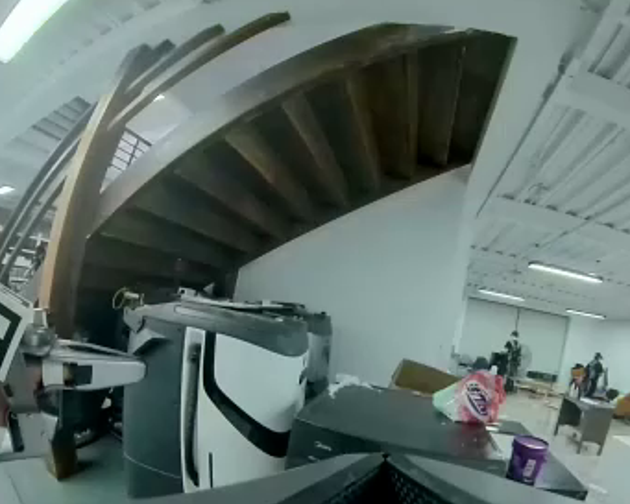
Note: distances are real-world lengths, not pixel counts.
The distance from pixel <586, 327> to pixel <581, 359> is 72 cm.
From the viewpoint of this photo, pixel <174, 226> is 181 cm away.
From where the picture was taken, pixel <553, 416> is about 324 cm away.
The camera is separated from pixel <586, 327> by 396 cm.
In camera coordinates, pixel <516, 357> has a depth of 438 cm.
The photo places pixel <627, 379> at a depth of 299 cm.
